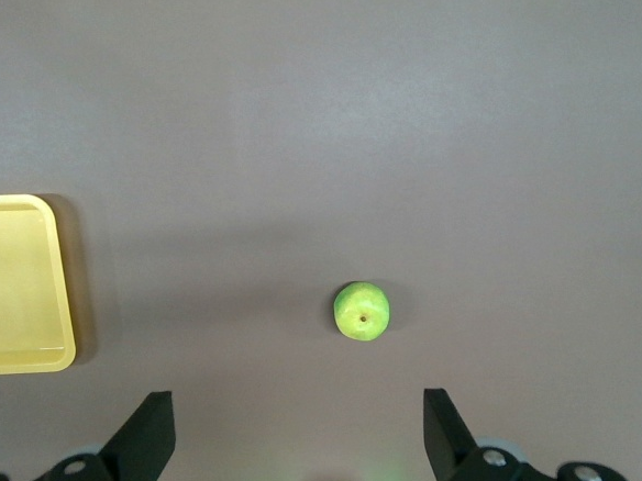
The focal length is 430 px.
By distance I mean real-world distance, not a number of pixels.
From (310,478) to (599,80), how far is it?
757 millimetres

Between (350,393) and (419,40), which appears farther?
(350,393)

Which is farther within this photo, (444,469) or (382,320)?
(382,320)

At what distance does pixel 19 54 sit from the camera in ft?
1.90

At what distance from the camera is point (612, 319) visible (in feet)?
2.15

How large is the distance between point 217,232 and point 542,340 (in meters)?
0.53

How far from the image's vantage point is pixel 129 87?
23.10 inches

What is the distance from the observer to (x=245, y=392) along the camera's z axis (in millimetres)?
677

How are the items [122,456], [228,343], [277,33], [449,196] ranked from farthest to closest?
[228,343] > [449,196] > [277,33] > [122,456]

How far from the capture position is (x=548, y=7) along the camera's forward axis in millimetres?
569

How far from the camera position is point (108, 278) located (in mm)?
638

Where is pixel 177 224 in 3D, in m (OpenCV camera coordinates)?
(-0.210, -0.023, 0.624)

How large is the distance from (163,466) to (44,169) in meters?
0.61

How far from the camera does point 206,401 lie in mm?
679

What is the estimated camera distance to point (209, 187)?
614 mm

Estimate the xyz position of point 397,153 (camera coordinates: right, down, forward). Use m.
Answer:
(0.109, -0.125, 0.606)

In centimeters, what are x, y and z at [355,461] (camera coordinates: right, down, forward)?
(5.8, 37.0, 70.3)

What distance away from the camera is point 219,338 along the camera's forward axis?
2.160 feet

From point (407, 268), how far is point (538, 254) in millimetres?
200

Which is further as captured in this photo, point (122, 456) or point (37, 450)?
point (37, 450)

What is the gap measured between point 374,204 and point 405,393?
0.31 metres

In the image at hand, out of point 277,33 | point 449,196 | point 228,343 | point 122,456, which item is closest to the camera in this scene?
point 122,456

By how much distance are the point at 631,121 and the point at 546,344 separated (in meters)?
0.35
